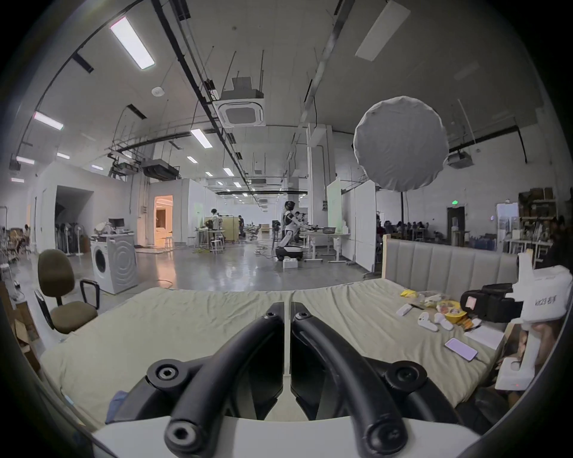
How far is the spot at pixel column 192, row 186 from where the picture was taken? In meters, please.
approx. 6.533 meters
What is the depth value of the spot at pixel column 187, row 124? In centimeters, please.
approx. 490.4 centimeters
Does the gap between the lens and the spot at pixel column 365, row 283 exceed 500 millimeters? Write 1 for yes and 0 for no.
1
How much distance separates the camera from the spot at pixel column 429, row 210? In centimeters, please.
approx. 679.4 centimeters
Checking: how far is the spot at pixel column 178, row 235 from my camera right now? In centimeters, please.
approx. 617.2 centimeters
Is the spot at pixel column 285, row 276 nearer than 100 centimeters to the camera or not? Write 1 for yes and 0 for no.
0
